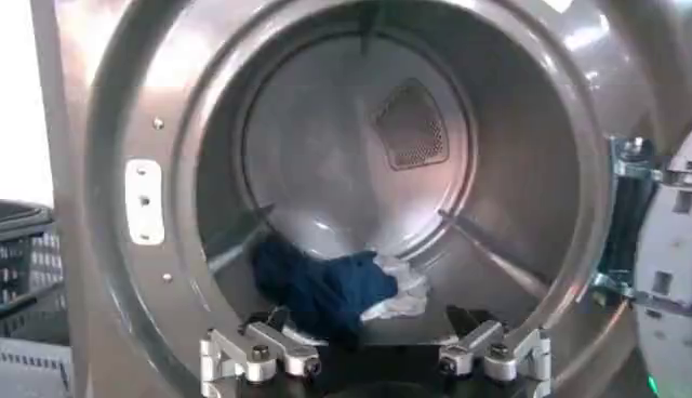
the spot at [41, 309] distance to camera	113 mm
farther of the spot at [142, 247] and the spot at [26, 160]	the spot at [26, 160]
the spot at [118, 292] depth	49 mm
measured depth of the spot at [94, 268]	47 mm
